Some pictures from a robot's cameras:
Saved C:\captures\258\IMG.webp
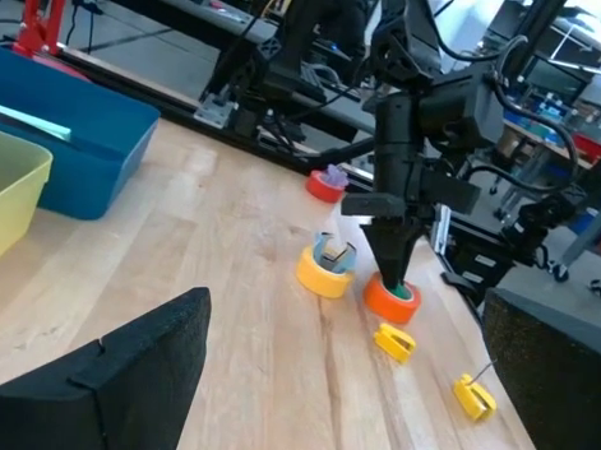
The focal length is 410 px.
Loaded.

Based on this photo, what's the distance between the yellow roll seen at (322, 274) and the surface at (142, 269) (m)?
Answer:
About 0.174 m.
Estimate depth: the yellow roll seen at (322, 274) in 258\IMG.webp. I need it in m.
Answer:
About 0.426 m.
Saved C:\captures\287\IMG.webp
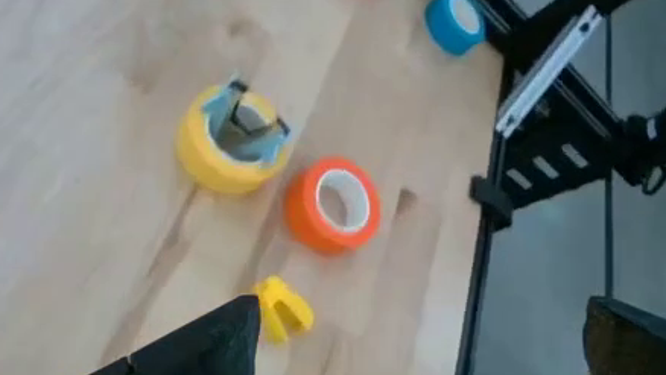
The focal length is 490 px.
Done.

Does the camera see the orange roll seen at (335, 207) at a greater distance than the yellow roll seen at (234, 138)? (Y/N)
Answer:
Y.
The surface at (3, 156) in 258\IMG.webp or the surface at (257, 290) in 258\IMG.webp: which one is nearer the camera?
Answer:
The surface at (3, 156) in 258\IMG.webp.
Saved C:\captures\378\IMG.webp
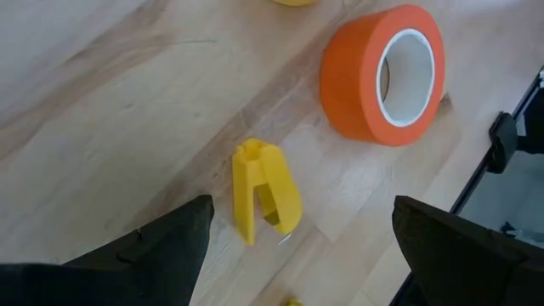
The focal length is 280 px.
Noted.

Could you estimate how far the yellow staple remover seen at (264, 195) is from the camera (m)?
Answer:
About 0.107 m.
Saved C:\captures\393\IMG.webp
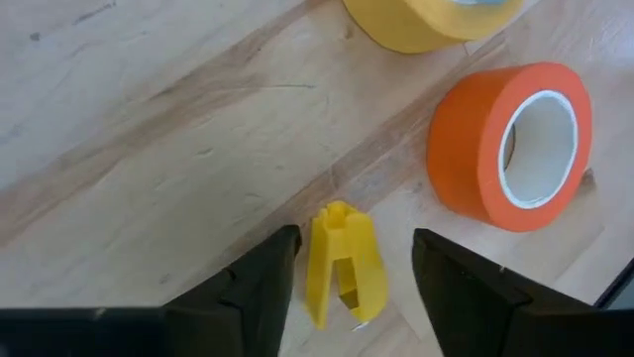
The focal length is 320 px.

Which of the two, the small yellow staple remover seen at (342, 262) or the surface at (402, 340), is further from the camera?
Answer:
The surface at (402, 340).
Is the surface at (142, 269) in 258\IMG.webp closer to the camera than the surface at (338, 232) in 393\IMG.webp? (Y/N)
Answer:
N.
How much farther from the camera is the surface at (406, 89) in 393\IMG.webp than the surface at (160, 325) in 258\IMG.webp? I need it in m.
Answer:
0.035 m.
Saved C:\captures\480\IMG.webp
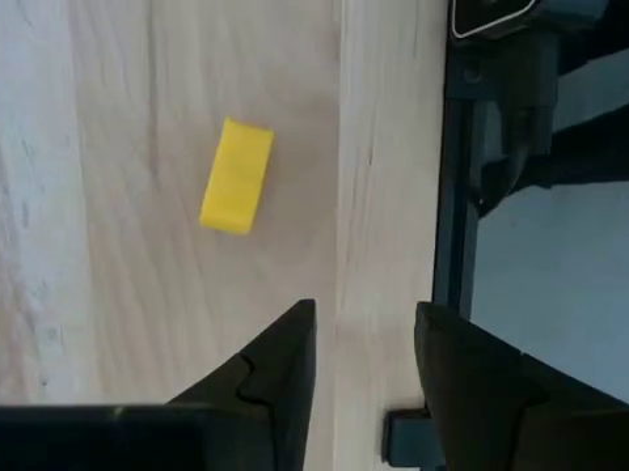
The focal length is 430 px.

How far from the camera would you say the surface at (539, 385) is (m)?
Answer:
About 0.061 m.
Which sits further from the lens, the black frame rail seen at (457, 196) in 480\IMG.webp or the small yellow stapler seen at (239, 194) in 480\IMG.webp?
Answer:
The black frame rail.
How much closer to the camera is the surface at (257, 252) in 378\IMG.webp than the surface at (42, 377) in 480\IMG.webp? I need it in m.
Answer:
0.035 m.
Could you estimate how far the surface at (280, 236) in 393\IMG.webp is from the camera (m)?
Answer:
About 0.097 m.
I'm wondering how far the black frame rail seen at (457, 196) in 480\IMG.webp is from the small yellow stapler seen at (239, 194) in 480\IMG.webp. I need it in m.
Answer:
About 0.095 m.
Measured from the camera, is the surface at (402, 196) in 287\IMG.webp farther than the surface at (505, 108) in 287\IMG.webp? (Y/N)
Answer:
N.
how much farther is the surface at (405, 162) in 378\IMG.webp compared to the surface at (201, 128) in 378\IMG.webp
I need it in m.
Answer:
About 0.072 m.
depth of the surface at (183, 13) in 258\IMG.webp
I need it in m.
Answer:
About 0.949 m.
